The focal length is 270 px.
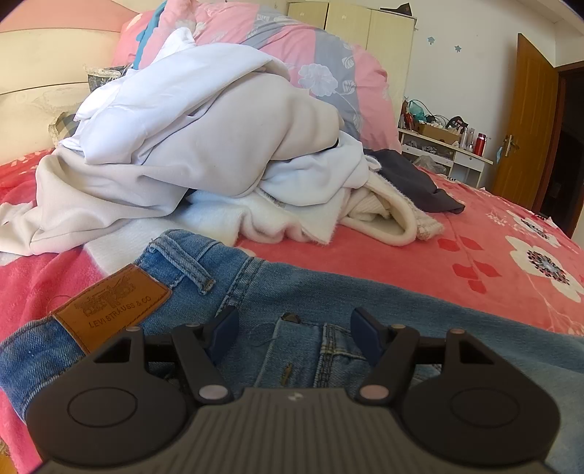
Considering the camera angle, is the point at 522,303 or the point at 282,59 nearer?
the point at 522,303

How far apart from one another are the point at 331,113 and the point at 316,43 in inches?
21.09

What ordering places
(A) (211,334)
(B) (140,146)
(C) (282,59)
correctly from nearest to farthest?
(A) (211,334), (B) (140,146), (C) (282,59)

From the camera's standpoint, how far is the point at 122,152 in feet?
0.655

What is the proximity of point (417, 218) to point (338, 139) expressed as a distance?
0.160 m

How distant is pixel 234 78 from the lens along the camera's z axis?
255 millimetres

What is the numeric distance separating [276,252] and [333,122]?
183mm

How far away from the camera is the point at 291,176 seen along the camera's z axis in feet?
0.977

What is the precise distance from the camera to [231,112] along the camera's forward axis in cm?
24.7

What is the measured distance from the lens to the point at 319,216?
30.7 cm

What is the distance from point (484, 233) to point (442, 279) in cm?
30.5

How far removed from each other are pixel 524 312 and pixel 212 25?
2.998 ft

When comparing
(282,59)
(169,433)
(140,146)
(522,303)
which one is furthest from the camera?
(282,59)

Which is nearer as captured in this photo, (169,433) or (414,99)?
(169,433)

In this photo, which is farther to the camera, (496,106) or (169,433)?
(496,106)

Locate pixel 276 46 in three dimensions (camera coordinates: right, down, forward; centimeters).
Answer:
(-4.7, -54.9, 58.8)

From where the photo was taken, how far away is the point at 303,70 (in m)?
0.625

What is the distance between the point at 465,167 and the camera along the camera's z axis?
1880 millimetres

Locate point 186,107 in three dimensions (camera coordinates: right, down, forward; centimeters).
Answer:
(-10.1, -13.6, 22.0)

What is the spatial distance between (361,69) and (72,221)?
836 millimetres

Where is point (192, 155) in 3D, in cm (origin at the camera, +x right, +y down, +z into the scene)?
(-9.2, -8.6, 22.8)

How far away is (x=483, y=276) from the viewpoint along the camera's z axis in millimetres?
313

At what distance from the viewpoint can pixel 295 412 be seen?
0.182 feet
